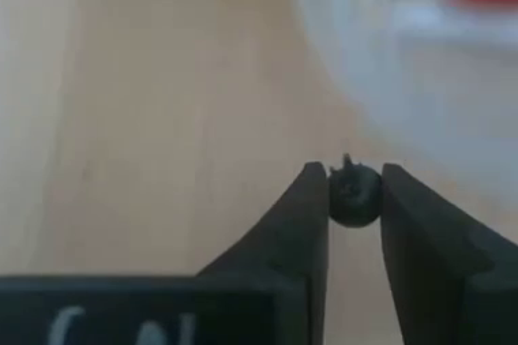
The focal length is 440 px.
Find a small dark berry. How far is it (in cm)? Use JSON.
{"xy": [355, 197], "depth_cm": 10.9}
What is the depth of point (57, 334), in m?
0.036
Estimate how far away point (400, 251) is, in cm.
8.5
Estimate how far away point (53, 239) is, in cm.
14.1
